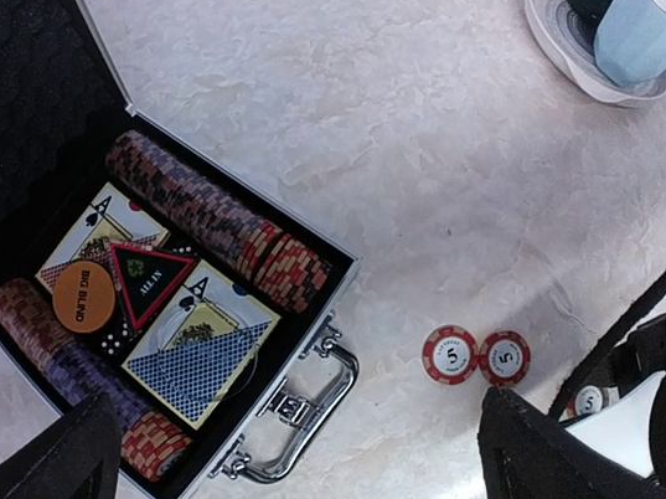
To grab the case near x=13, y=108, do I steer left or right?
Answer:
Left
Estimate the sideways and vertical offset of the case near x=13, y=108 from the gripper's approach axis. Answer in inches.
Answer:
Left: 6.4 inches, up: 1.7 inches
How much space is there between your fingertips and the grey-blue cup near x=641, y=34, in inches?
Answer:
15.5 inches
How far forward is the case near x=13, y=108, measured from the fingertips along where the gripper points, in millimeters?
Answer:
158 millimeters
